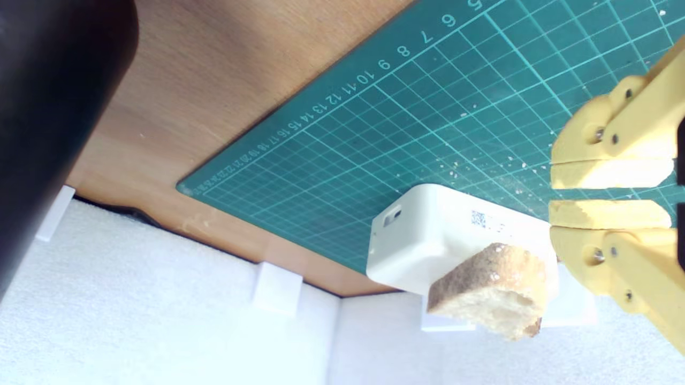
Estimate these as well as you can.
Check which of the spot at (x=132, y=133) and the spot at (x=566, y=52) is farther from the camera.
spot at (x=132, y=133)

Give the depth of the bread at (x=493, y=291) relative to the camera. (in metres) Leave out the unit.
0.278

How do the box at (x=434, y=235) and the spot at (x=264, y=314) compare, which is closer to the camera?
box at (x=434, y=235)

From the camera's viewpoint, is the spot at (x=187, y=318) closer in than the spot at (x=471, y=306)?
Nope.

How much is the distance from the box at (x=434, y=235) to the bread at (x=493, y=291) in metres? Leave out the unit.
0.056

